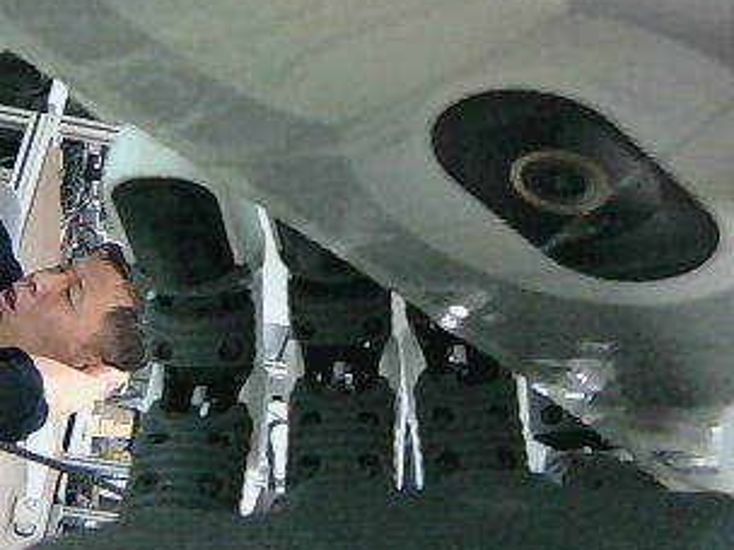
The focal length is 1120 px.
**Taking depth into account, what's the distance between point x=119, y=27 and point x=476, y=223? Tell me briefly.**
~5 cm

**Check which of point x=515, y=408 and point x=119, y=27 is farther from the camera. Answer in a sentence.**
I think point x=515, y=408.

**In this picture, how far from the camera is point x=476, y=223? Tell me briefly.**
Looks like 14 cm.

